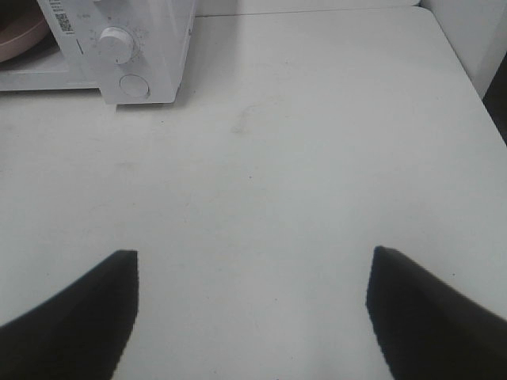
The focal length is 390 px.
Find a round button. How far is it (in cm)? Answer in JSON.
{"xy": [116, 43], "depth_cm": 43.1}
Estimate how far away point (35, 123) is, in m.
0.529
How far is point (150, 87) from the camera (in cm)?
49.7
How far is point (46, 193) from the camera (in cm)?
45.5
